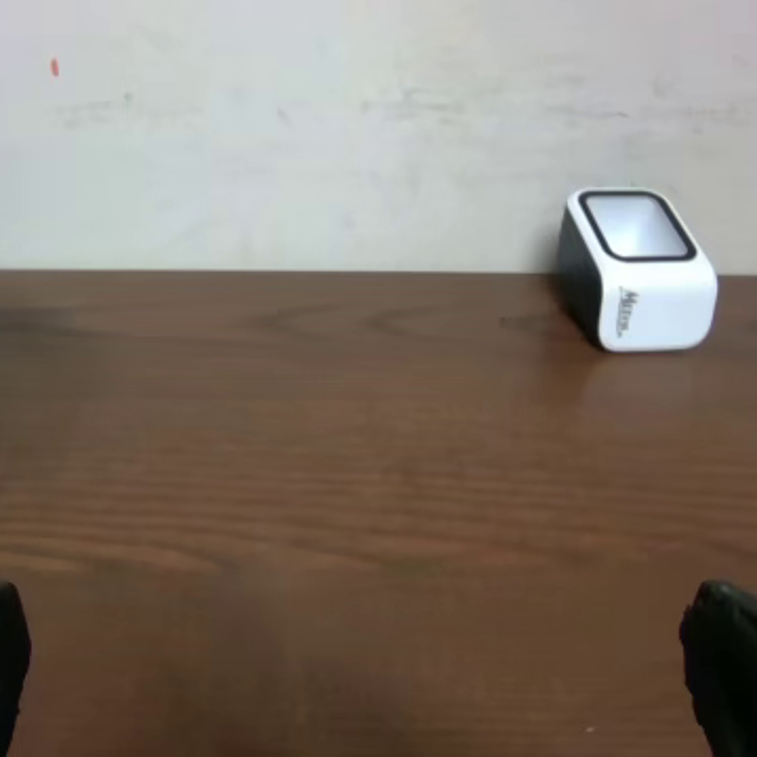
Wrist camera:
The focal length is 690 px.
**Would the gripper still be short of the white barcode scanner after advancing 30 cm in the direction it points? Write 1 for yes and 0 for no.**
1

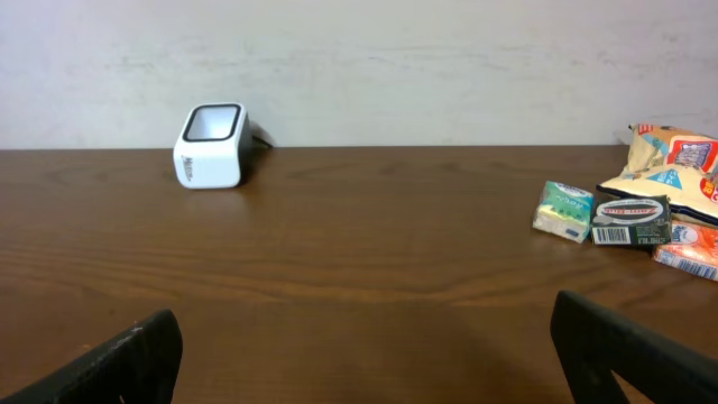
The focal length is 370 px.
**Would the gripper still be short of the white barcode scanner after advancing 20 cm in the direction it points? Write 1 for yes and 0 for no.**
1

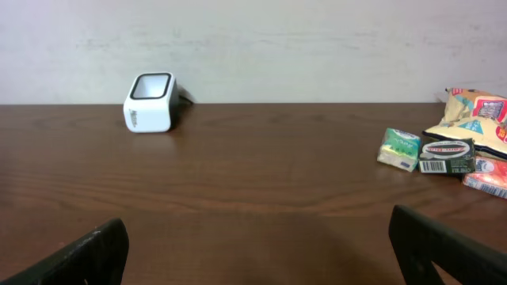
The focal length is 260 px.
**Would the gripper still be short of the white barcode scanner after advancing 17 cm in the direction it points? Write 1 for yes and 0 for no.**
1

